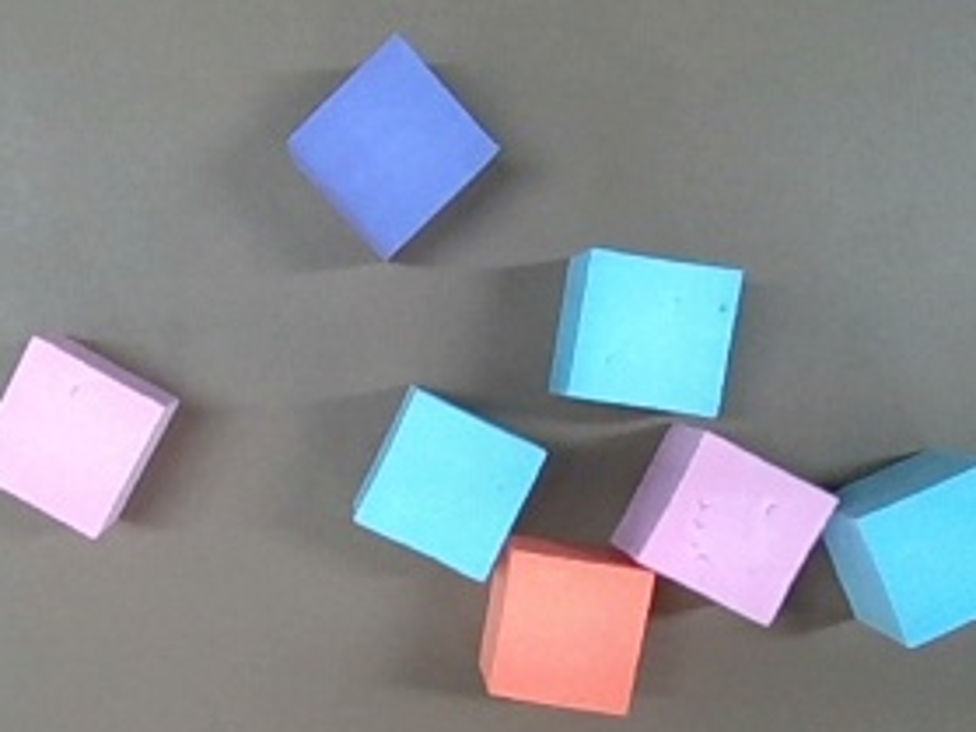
Input: If the pink block @ column 78, row 425 and the light blue foam cube @ column 925, row 534 were accidentally swapped, on which side of the pink block @ column 78, row 425 would the light blue foam cube @ column 925, row 534 then be, right or left?
Output: Left
Input: If the pink block @ column 78, row 425 is nudged a bit to the left in the camera view, does the horizontal gap between it and the light blue block @ column 449, row 481 shrink?
Output: No
Input: If you tore the picture into two strips with a vertical tear separating the light blue block @ column 449, row 481 from the light blue foam cube @ column 925, row 534, which strip would the light blue block @ column 449, row 481 be on, the right or left strip?
Output: Left
